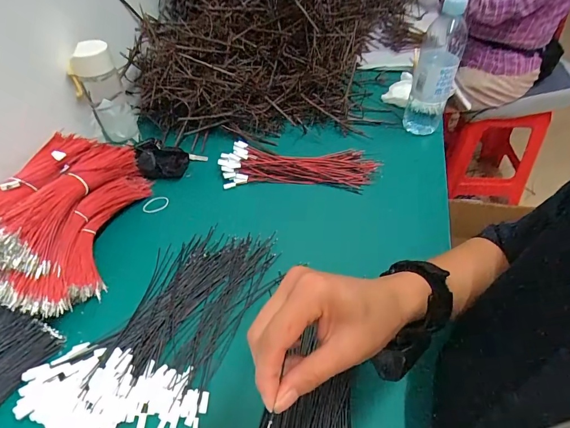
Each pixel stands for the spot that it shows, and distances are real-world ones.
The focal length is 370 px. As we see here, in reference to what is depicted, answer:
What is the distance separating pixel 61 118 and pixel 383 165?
1.805 ft

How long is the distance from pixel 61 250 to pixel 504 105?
4.608 feet

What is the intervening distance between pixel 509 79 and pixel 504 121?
156 mm

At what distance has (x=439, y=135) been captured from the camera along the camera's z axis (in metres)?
0.666

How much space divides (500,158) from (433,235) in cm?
154.1

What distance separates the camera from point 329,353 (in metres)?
0.240

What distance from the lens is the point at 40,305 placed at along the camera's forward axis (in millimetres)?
419

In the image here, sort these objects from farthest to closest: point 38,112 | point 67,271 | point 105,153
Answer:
point 38,112 → point 105,153 → point 67,271

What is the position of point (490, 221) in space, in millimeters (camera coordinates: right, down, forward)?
(653, 22, 1167)

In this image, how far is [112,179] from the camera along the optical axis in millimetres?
529

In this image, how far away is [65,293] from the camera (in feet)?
1.437

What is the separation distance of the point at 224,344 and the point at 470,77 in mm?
1224

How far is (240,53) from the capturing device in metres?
0.649

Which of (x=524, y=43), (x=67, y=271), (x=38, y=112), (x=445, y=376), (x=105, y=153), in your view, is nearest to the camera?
(x=445, y=376)

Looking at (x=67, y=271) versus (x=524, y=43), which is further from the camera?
(x=524, y=43)

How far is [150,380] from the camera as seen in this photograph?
0.379m

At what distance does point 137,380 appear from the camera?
0.377 metres

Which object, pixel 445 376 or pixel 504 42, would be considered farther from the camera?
pixel 504 42

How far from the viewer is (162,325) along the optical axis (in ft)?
1.389

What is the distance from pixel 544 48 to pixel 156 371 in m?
1.480

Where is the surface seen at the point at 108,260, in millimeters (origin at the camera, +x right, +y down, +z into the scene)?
(-242, 63, 501)

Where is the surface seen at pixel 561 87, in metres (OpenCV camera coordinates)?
(0.980, -0.448, 1.301)

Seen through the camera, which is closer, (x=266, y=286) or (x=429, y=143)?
(x=266, y=286)
